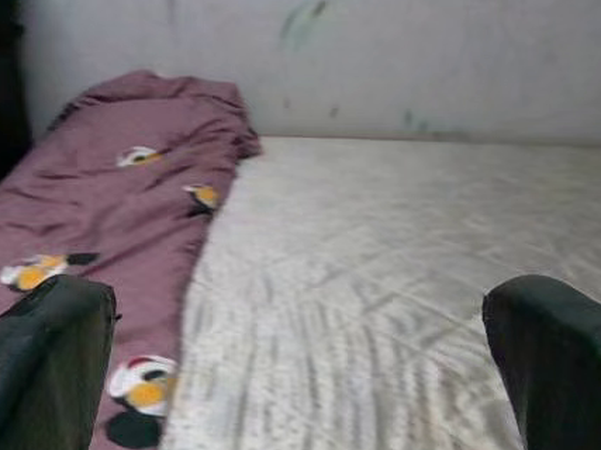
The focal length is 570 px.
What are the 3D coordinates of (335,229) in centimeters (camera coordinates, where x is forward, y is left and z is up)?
(98.4, -5.8, -1.0)

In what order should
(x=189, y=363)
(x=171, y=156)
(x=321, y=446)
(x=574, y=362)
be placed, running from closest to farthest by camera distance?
(x=574, y=362) → (x=321, y=446) → (x=189, y=363) → (x=171, y=156)

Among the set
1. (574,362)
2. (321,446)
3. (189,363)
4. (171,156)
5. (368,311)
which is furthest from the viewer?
(171,156)

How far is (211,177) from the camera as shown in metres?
1.102

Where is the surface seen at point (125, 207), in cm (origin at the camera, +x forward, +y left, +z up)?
(94.3, 29.3, 2.9)

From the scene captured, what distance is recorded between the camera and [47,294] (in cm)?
8.1

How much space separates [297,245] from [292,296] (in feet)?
0.489

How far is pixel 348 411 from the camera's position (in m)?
0.604

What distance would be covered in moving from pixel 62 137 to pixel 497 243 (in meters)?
0.882

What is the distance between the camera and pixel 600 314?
83 millimetres

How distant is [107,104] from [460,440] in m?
1.071

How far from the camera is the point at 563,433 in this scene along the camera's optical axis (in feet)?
0.265

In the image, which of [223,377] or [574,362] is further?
[223,377]

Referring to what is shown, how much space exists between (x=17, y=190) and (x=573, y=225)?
99.3cm

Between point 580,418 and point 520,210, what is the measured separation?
1.080 meters

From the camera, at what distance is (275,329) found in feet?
2.386

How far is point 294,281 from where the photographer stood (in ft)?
2.724

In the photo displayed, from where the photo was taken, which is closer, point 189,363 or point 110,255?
point 189,363

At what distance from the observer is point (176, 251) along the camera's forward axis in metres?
0.857

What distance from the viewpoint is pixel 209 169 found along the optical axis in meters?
1.128

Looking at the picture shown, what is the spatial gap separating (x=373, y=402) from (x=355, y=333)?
0.397 feet

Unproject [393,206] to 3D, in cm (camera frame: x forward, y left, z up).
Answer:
(108.4, -16.9, 3.4)
